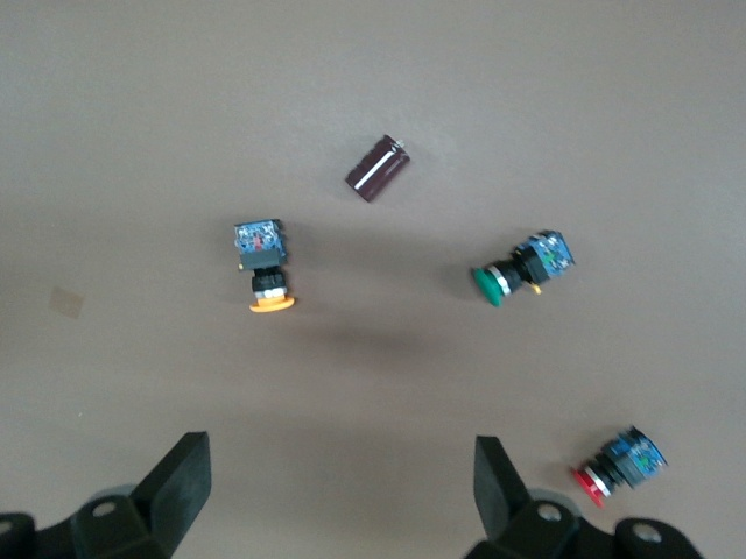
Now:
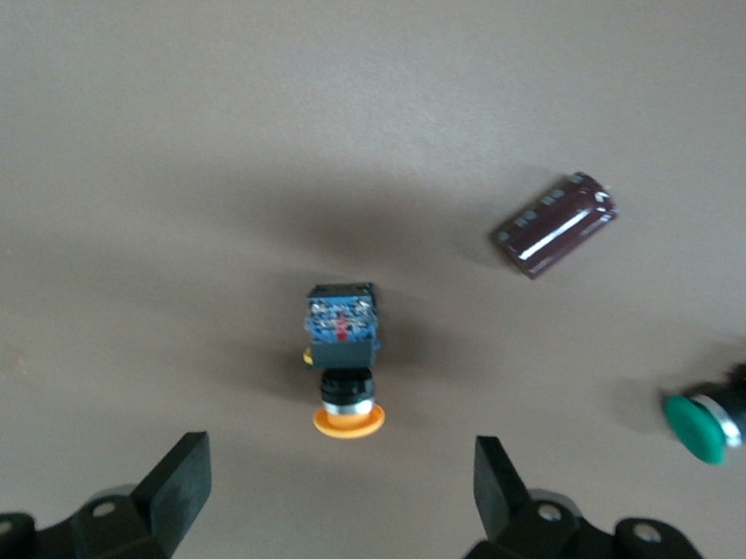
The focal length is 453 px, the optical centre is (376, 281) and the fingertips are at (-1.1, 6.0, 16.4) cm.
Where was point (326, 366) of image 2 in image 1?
[251, 268]
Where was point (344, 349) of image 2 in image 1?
[261, 255]
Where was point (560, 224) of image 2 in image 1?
[373, 165]
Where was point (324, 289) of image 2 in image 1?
[245, 222]
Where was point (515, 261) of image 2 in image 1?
[359, 193]
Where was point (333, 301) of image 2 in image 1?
[250, 226]
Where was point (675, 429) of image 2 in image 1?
[482, 291]
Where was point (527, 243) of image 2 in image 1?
[357, 179]
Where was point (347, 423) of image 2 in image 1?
[269, 302]
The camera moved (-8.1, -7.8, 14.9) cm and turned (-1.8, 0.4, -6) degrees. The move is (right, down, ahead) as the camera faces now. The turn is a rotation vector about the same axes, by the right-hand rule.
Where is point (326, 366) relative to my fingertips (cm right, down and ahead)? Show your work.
In image 1: (251, 268)
Lens distortion: small
Corrected for the turn = (251, 268) rotated by (1.8, -0.4, 6) degrees = (250, 241)
Shift in y = 241 − 366 = -125 px
Pixels from centre = 241 − 281 = -40 px
Depth = (focal length × move down − pixels from centre × move ahead) ÷ shift = (453 × (-7.8) − (-40) × 14.9) ÷ (-125) = (-3533.4 − (-596)) ÷ (-125) = -2937.4 ÷ (-125) = 23.5 cm
Right of the camera = (x − centre x) × depth ÷ focal length = (326 − 376) × 23.5 ÷ 453 = -2.6 cm
Down from the camera = (y − centre y) × depth ÷ focal length = (366 − 281) × 23.5 ÷ 453 = 4.4 cm
Offset = (right, down, depth) − fingertips = (-2.6, 4.4, 23.5) − (-1.1, 6.0, 16.4) = (-1.5, -1.6, 7.1) cm
Between the fingers? no
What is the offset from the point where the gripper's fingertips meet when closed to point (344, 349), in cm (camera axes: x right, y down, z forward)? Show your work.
In image 1: (261, 255)
Lens distortion: small
Corrected for the turn = (261, 255) rotated by (1.8, -0.4, 6) degrees = (261, 229)
Shift in y = 229 − 349 = -120 px
Pixels from centre = 229 − 281 = -52 px
Depth = (focal length × move down − pixels from centre × move ahead) ÷ shift = (453 × (-7.8) − (-52) × 14.9) ÷ (-120) = (-3533.4 − (-774.8)) ÷ (-120) = -2758.6 ÷ (-120) = 23.0 cm
Right of the camera = (x − centre x) × depth ÷ focal length = (344 − 376) × 23.0 ÷ 453 = -1.6 cm
Down from the camera = (y − centre y) × depth ÷ focal length = (349 − 281) × 23.0 ÷ 453 = 3.5 cm
Offset = (right, down, depth) − fingertips = (-1.6, 3.5, 23.0) − (-1.1, 6.0, 16.4) = (-0.5, -2.5, 6.6) cm
Between the fingers? no
